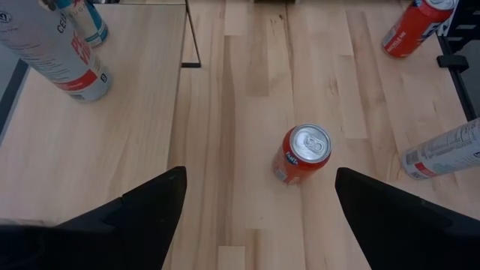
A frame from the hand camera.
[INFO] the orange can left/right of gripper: right
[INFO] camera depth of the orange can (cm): 31.0
